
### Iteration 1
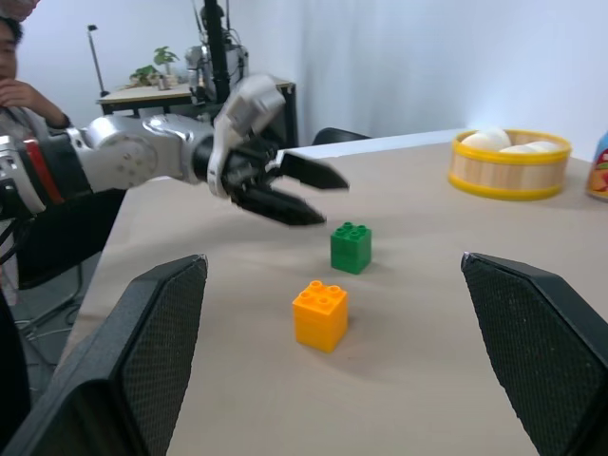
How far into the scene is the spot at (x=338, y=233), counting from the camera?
358 mm

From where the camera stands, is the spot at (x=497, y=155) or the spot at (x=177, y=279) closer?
The spot at (x=177, y=279)

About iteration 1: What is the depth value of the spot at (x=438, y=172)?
633 mm


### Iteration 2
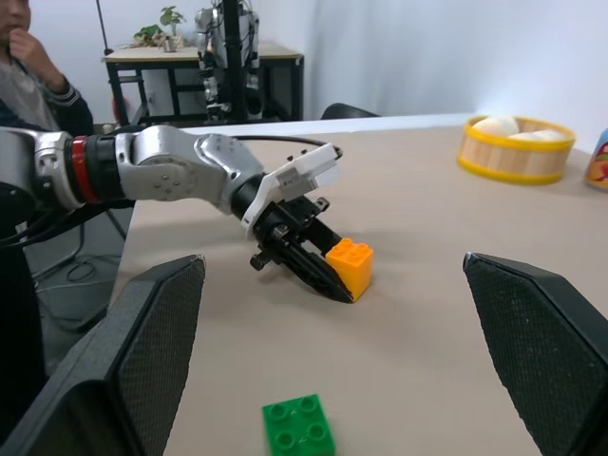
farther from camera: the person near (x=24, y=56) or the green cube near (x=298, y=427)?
The person

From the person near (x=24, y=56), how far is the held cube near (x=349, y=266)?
1204 mm

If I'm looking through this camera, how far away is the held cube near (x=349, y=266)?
302 mm

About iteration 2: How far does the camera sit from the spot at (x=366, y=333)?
283 mm

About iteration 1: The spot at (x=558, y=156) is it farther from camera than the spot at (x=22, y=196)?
Yep

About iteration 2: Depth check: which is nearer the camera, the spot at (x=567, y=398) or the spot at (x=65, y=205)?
The spot at (x=567, y=398)

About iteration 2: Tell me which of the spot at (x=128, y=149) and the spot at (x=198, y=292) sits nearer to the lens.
The spot at (x=198, y=292)

